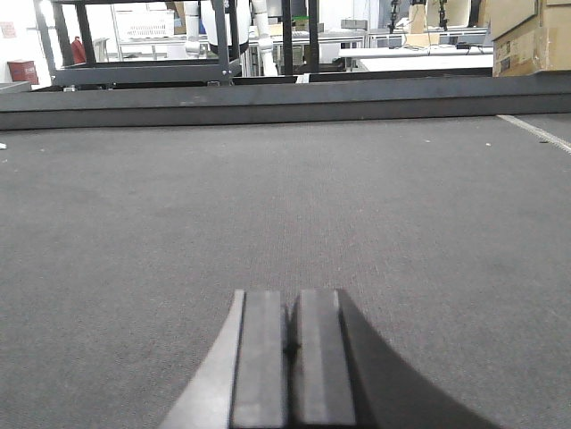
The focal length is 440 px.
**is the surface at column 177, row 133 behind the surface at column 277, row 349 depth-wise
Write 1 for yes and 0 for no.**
1

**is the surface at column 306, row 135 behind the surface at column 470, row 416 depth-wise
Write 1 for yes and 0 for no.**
1

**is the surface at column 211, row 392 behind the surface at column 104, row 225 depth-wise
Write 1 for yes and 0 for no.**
0

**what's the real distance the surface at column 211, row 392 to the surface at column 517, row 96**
Approx. 98.0 cm

